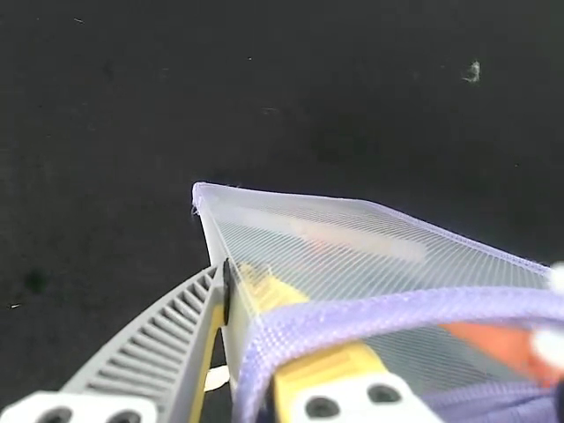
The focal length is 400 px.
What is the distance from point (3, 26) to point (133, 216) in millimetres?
200

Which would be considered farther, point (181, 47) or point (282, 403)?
point (181, 47)

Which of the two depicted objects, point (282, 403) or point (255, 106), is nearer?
point (282, 403)

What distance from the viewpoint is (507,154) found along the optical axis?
36.4cm

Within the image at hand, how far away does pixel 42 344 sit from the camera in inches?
11.59

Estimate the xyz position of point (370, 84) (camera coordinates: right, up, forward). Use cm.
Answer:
(8.0, 11.4, 36.1)

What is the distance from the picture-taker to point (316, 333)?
0.300 ft

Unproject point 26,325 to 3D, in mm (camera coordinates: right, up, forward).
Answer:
(-189, -86, 296)

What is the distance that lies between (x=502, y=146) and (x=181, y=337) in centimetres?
36.1

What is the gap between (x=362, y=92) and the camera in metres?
0.359

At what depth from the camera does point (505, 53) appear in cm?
37.9

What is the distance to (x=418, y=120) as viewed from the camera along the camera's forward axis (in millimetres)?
359

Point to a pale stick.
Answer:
(352,236)

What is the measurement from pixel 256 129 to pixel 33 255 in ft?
0.663

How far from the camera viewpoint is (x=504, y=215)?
35.2 centimetres

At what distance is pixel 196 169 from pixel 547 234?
309mm

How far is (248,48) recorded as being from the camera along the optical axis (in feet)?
1.163

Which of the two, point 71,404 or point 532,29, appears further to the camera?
point 532,29
